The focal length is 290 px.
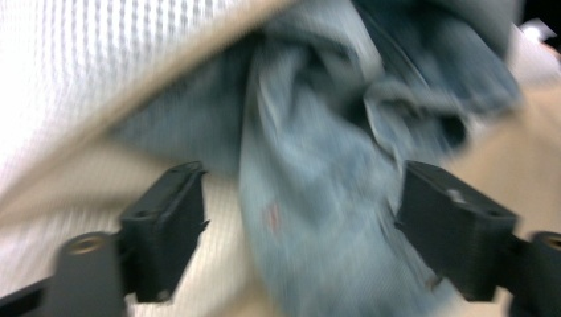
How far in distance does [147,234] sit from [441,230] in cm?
7.1

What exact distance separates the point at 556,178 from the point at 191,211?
283mm

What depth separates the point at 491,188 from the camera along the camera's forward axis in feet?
0.684

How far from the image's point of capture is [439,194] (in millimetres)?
74

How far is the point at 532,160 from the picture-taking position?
231 mm

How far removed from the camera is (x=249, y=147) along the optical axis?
15.6cm

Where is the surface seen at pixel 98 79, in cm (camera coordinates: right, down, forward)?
(-7.8, -3.4, 12.3)

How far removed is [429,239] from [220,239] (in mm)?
110

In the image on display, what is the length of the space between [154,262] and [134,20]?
0.331ft

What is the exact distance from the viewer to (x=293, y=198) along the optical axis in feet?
0.471

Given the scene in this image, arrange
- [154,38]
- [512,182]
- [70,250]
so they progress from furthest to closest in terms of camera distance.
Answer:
[512,182], [154,38], [70,250]

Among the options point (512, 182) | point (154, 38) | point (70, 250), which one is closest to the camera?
point (70, 250)

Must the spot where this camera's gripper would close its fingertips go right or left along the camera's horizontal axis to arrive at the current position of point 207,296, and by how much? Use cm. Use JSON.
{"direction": "left", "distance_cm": 4.7}

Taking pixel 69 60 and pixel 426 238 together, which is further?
pixel 69 60

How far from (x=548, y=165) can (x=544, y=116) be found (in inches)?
2.24

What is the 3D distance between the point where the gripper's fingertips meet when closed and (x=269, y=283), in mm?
65

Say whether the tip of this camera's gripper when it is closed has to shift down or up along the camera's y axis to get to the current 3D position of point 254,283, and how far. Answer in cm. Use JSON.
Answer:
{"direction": "down", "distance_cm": 5.8}

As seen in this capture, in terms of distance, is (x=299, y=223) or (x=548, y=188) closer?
(x=299, y=223)

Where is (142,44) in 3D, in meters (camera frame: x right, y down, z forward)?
(-0.057, -0.048, 0.118)

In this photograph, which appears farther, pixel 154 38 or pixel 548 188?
pixel 548 188

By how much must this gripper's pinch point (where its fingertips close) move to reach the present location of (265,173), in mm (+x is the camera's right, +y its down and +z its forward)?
(-18, 0, 35)

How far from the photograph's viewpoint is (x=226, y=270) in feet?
0.496

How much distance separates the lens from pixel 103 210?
15.0 centimetres

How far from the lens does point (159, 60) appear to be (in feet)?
0.394

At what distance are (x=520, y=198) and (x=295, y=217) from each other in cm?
18.3

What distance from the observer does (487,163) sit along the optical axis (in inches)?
8.61

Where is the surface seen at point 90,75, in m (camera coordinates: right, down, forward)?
(-0.082, -0.036, 0.123)
